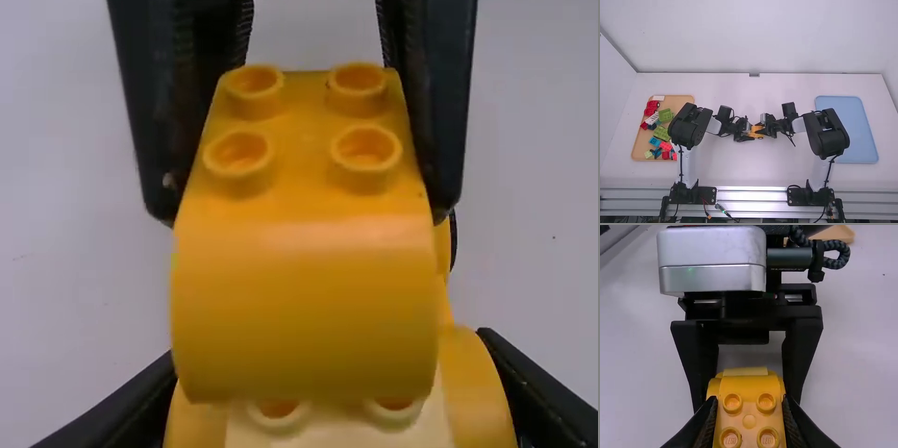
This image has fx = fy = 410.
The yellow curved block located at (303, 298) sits 5.1cm from the gripper's fingertips.
